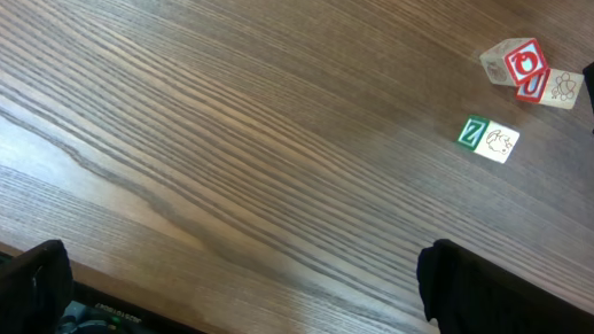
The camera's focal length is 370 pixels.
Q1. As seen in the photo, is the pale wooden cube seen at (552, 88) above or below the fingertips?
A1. above

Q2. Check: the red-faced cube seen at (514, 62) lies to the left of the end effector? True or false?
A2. false

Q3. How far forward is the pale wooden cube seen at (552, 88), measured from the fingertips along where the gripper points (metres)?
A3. about 0.22 metres

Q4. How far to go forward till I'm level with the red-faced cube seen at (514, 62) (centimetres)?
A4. about 22 centimetres

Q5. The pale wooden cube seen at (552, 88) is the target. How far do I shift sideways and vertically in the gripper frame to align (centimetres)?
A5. 25 centimetres right, then 3 centimetres down

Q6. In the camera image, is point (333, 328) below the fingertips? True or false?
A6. true

